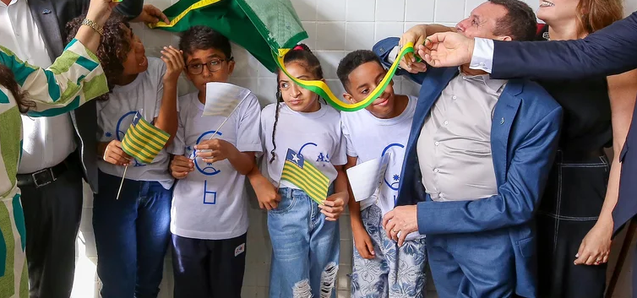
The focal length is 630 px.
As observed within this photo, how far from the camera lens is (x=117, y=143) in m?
2.34

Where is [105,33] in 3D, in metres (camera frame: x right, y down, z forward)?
(-0.78, -0.42, 2.31)

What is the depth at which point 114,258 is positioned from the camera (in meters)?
2.56

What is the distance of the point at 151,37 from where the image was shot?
2.63 meters

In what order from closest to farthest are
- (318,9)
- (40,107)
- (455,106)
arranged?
(40,107), (455,106), (318,9)

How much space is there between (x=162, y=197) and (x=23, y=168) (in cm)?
55

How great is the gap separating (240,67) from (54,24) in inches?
29.0

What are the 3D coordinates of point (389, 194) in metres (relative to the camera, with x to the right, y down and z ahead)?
(0.29, 0.18, 2.51)

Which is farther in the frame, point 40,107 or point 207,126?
point 207,126

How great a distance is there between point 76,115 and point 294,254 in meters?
1.00

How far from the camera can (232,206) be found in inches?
101

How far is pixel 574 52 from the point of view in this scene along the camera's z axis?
1950 millimetres

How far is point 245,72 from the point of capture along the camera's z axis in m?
2.67

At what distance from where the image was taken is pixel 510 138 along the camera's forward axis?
6.86 feet

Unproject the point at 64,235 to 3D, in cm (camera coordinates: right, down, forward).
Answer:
(-95, 32, 240)

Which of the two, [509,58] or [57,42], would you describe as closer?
[509,58]

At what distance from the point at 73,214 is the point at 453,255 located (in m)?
1.42

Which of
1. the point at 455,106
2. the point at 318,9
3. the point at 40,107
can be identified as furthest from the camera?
the point at 318,9

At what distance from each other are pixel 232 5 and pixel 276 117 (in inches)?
18.8

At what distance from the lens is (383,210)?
8.36ft

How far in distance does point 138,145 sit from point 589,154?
5.33 ft

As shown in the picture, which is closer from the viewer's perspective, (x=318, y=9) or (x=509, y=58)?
(x=509, y=58)

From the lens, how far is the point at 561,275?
2.28 metres
